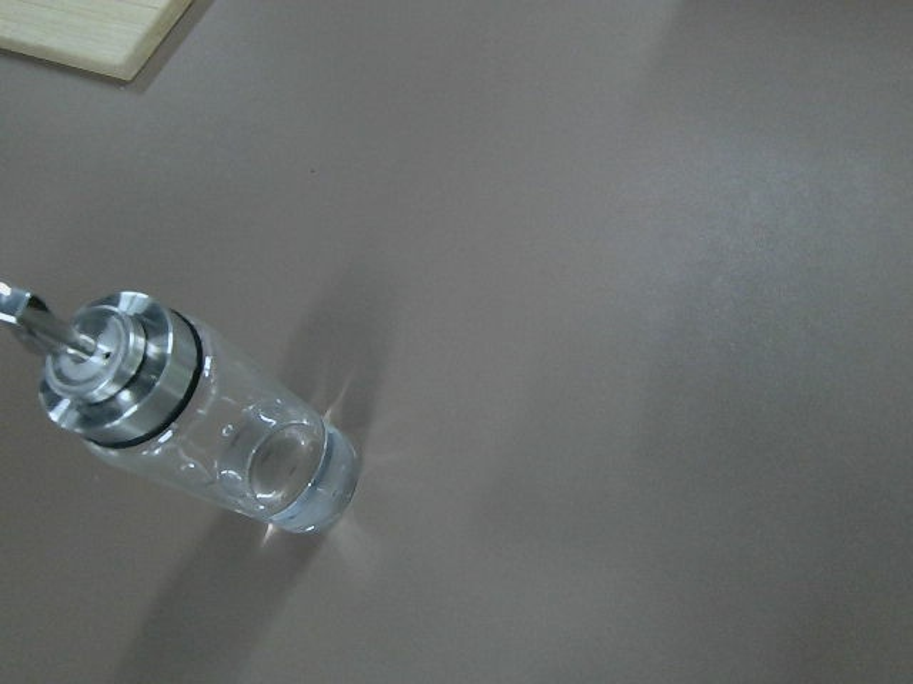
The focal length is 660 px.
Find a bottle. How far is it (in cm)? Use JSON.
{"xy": [163, 399], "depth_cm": 21.9}
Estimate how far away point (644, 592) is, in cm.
31.0
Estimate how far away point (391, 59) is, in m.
0.483
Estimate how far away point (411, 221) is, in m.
0.422
